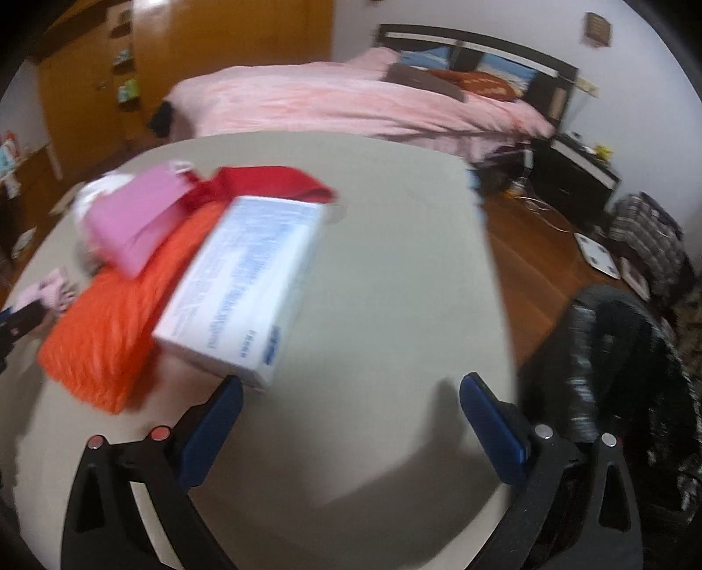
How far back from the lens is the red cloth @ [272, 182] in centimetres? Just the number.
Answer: 20.0
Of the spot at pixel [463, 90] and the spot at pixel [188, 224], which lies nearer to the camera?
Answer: spot at pixel [188, 224]
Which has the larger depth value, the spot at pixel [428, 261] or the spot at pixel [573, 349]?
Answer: spot at pixel [428, 261]
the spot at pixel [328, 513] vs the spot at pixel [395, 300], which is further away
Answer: spot at pixel [395, 300]
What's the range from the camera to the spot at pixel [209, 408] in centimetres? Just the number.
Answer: 7.8
